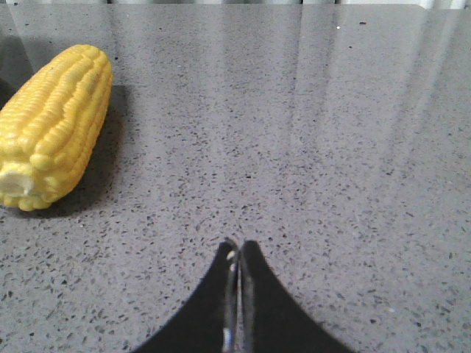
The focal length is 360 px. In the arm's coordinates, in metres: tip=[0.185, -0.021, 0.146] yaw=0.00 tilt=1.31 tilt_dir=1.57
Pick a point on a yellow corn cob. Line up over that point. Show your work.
Yellow corn cob: at (51, 124)
Spot straight below the gripper: (241, 332)
Offset right in the picture ≈ -0.089 m
Offset up in the picture ≈ 0.080 m
Picture right, in the arm's axes = (cos(yaw), sin(yaw)) = (cos(0.00), sin(0.00)) = (1.000, 0.000)
Picture up, in the arm's axes = (-sin(yaw), cos(yaw)) = (0.000, 1.000)
Move = offset right * picture right + offset up * picture up = -0.089 * (1.000, 0.000) + 0.080 * (0.000, 1.000) = (-0.089, 0.080) m
Target = tip + move = (0.185, -0.021) + (-0.089, 0.080) = (0.096, 0.059) m
Length of the move = sqrt((-0.089)^2 + 0.080^2) = 0.120 m
Lined up before the move (within 0.02 m)? 0.120 >= 0.02, so no
